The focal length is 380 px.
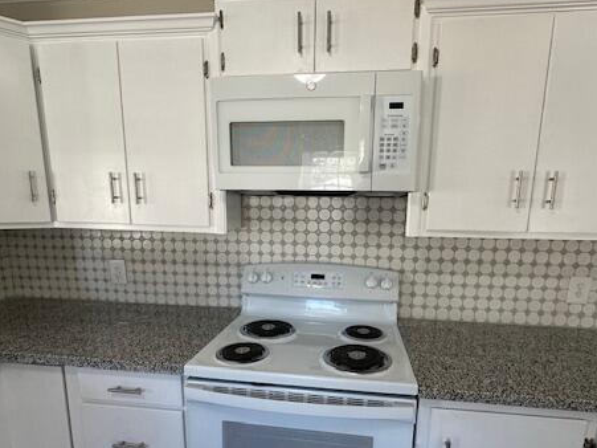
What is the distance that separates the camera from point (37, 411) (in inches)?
59.5

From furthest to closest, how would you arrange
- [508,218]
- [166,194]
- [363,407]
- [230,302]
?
1. [230,302]
2. [166,194]
3. [508,218]
4. [363,407]

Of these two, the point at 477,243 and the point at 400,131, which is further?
the point at 477,243

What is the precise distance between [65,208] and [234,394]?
1.12 metres

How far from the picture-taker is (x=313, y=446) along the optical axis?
1.25 meters

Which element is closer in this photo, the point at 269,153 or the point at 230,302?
the point at 269,153

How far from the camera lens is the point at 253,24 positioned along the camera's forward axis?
1471 mm

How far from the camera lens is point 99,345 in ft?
4.99

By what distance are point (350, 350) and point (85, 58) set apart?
61.3 inches

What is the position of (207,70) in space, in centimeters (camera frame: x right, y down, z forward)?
(-35, -58, 155)

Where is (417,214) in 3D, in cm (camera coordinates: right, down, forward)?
(46, -3, 145)

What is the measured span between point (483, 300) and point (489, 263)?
0.58 feet

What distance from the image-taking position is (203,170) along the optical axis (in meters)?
1.60

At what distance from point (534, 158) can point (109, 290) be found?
2.08m

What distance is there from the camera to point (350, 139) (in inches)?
53.3

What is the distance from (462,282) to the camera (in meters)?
1.73

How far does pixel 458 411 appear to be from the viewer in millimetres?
1163

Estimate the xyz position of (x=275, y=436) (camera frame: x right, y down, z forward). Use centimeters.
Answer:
(-8, 75, 127)

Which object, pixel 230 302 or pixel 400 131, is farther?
pixel 230 302

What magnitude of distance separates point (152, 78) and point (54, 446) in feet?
5.02

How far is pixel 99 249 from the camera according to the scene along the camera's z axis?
2.05 m

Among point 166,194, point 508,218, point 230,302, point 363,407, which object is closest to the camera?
point 363,407

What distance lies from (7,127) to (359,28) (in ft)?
4.65
